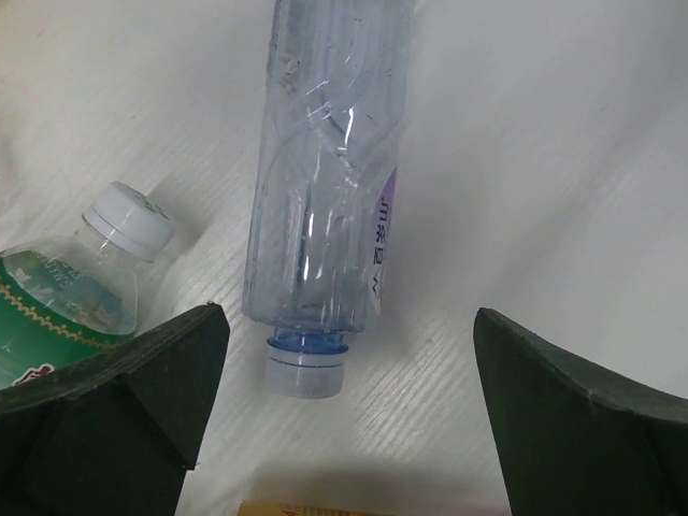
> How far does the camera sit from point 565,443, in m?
0.081
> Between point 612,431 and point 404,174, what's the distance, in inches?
6.6
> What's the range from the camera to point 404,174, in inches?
8.7
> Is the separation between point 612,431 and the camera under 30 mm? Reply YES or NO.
NO.
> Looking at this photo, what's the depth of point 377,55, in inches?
7.7
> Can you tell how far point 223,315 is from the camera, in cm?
15.0
